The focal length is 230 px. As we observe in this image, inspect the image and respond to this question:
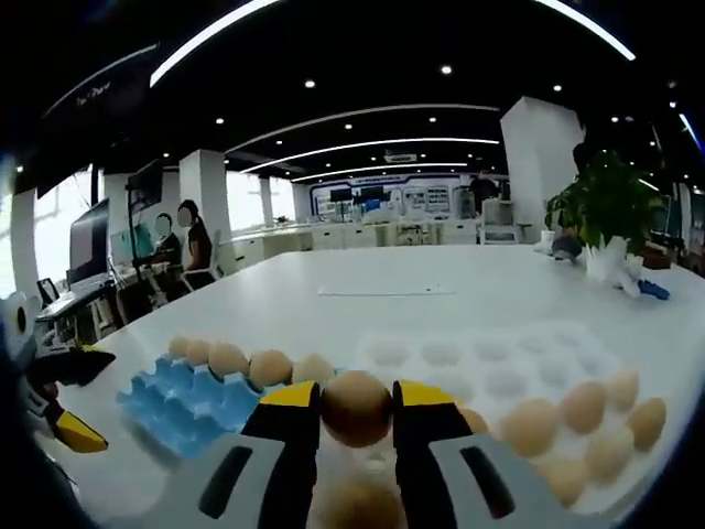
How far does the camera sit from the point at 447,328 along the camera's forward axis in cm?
31.7

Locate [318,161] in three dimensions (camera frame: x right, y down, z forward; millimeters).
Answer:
(-970, -2933, 5535)

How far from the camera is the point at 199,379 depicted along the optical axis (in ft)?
0.583

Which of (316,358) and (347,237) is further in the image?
(347,237)

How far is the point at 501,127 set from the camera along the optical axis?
2.852 metres

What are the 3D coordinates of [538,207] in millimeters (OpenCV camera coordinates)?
(2456, -890, 2339)

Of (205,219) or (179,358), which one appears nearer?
(179,358)

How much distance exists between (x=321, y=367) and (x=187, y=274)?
2.098 metres

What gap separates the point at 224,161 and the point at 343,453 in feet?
17.343

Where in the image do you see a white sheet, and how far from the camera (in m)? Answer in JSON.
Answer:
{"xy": [381, 292], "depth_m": 0.496}

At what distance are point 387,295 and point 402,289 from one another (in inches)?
1.84

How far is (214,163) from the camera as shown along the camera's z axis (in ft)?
11.842

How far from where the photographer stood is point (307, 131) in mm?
4195

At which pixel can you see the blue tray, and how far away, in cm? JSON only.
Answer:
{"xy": [181, 407], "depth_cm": 13.7}

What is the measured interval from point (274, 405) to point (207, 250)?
2.210 meters

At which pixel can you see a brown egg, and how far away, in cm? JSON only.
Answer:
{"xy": [355, 407], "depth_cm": 9.8}

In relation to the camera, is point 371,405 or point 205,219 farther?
point 205,219

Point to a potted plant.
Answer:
(606, 208)

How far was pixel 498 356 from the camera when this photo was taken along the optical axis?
0.623ft

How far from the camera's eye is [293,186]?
590.5 centimetres

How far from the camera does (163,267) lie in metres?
1.571

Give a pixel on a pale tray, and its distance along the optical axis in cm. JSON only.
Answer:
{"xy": [485, 364], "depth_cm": 18.5}
